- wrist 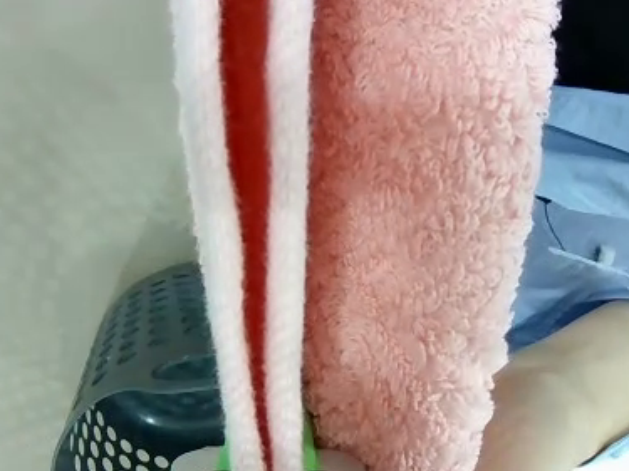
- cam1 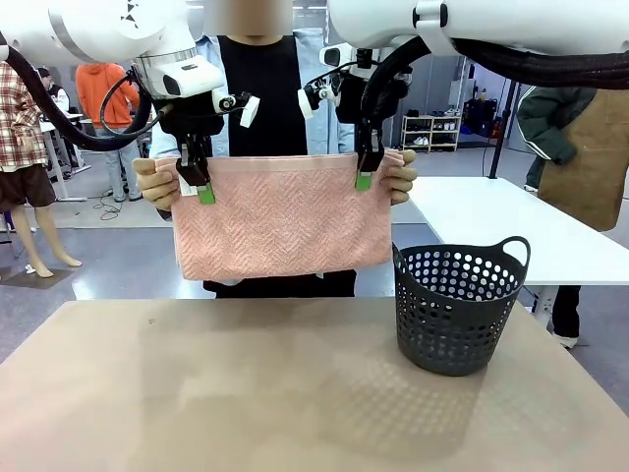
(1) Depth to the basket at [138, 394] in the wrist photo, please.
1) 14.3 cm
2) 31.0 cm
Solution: 2
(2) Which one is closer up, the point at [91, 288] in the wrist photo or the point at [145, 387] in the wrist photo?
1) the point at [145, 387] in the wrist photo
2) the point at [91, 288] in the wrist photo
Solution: 1
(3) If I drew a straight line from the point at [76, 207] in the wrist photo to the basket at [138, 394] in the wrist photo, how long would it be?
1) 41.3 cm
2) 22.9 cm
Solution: 2
